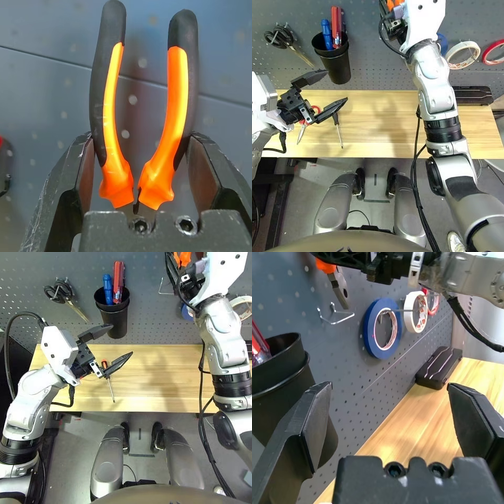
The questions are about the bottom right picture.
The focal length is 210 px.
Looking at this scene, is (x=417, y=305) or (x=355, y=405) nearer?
(x=355, y=405)

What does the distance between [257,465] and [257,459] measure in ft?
0.78

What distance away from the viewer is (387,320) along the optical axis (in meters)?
0.42

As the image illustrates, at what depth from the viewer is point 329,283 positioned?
28.8cm

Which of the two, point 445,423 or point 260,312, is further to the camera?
point 445,423

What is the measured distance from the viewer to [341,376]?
0.35 metres

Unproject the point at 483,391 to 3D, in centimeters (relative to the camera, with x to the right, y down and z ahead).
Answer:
(28.2, 3.5, 55.3)

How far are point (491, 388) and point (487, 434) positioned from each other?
1.775 ft

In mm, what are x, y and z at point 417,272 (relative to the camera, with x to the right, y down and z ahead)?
(42, -111, 217)

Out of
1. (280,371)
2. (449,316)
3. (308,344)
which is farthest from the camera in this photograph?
(449,316)

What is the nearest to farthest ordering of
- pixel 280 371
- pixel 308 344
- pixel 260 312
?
pixel 280 371
pixel 260 312
pixel 308 344

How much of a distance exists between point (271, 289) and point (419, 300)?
1.101 ft

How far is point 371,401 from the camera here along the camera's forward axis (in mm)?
445

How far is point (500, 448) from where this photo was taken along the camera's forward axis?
80mm

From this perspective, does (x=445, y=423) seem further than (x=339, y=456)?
Yes

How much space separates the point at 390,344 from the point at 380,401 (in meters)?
0.13

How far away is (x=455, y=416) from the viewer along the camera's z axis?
4.41 inches

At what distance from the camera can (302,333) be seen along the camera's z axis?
271 mm

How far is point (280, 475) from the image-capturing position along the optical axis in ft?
0.23

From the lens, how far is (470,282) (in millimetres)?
213

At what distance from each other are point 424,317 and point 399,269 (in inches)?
10.81

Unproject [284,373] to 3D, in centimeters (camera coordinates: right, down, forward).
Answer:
(-6.8, -0.4, 14.8)

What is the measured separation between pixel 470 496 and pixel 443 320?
72.0 cm
